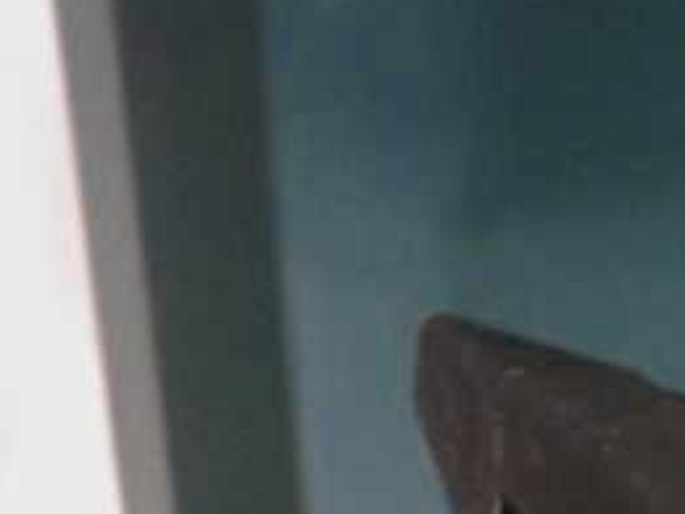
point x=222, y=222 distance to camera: 18.7 cm
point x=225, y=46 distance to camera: 18.2 cm
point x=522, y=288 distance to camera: 19.1 cm
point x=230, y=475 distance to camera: 19.5 cm
